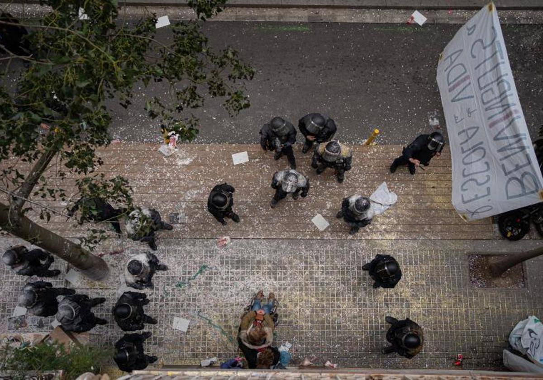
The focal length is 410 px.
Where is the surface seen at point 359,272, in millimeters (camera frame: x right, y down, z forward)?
(1751, 1652, 8188)

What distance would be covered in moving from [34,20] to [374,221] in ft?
21.8

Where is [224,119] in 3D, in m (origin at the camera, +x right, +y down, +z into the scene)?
(-1.04, -1.56, 9.04)

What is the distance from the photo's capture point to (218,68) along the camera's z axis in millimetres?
9359

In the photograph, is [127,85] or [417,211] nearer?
[127,85]

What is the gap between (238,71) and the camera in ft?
17.2

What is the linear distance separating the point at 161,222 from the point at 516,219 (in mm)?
6995

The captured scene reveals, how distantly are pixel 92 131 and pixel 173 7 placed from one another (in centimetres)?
623

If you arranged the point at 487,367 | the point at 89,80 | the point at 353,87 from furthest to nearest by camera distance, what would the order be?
the point at 353,87 > the point at 487,367 > the point at 89,80

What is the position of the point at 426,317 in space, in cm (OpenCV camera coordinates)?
(304, 249, 800)

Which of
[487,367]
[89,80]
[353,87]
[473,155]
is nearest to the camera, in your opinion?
[89,80]

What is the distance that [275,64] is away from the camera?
9.46 m

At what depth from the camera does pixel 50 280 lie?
26.3ft

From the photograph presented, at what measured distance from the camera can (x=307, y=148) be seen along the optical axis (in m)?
8.69

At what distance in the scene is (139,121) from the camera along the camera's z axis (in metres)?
8.91

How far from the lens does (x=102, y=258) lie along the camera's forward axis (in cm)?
810

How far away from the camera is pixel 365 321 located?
797cm

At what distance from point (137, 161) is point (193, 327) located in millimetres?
3598

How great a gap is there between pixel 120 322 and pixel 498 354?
7108 millimetres

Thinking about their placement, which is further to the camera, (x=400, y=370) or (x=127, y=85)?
(x=400, y=370)

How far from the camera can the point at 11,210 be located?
4.85 metres

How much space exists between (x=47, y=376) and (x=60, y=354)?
62 cm

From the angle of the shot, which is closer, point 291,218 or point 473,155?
point 473,155
